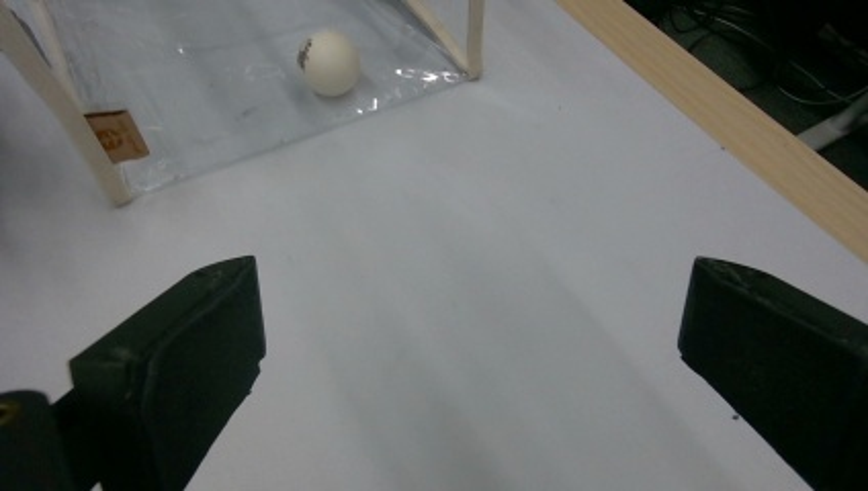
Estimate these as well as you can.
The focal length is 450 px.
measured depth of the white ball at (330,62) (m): 0.29
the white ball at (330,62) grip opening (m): 0.04
